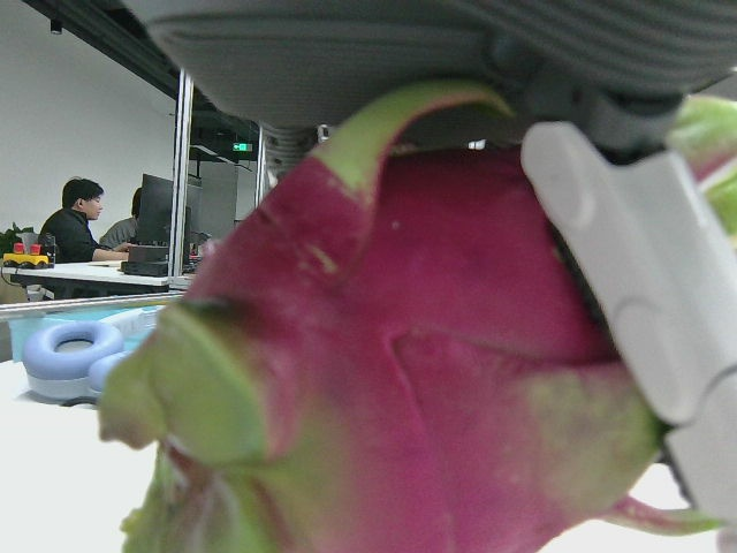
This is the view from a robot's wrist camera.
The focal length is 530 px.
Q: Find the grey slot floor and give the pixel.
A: I can't find the grey slot floor in this picture.
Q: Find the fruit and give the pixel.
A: (403, 345)
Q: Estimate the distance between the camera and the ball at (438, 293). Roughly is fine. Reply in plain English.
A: There isn't a ball in this view.
